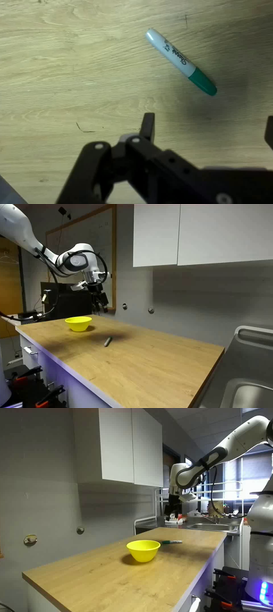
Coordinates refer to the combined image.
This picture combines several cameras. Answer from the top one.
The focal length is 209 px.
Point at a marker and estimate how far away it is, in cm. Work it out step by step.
Position in the image: (181, 62)
Endpoints: (147, 31), (216, 93)
Size in pixels = sqrt((216 - 147)^2 + (93 - 31)^2) = 93 px
Physical size: about 14.2 cm
Distance from the camera = focal length * physical size / size in pixels = 209 * 14.2 / 93 = 31.9 cm
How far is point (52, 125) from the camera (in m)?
0.416
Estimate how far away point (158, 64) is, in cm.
32.0
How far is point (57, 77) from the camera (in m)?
0.350
